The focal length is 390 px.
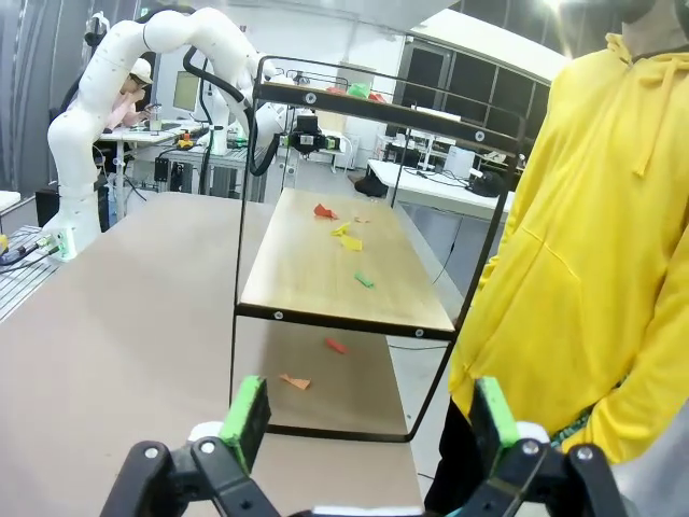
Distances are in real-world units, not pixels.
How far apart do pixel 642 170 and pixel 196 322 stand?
64.1 cm

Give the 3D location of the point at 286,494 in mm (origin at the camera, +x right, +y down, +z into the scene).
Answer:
(-54, 218, 326)

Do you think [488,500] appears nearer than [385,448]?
Yes

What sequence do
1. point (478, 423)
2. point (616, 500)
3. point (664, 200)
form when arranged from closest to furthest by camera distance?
point (616, 500) < point (478, 423) < point (664, 200)

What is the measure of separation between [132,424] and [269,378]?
0.182 m

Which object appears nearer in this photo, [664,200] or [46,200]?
[664,200]

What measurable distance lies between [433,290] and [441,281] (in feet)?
8.881

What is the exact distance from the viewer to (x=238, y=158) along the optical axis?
229.5cm

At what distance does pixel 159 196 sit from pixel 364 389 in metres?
0.847

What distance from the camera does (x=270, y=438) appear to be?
0.387m

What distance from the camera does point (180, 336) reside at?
51.0cm

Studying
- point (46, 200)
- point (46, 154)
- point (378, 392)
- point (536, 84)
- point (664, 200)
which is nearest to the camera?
point (664, 200)

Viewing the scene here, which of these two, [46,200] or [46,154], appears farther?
[46,154]

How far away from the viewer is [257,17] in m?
3.703

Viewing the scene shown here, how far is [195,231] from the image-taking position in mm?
850

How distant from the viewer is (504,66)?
12.777 feet

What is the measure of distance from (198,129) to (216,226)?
2158 mm

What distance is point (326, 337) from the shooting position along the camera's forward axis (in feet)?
1.894

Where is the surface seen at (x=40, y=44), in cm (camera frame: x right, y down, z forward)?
(-312.3, -229.3, 262.2)

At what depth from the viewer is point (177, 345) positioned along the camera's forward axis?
494mm

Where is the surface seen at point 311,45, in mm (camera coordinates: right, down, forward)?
(-353, -2475, 3857)

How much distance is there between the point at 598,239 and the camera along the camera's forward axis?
17.00 inches

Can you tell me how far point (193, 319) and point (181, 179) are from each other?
7.663ft
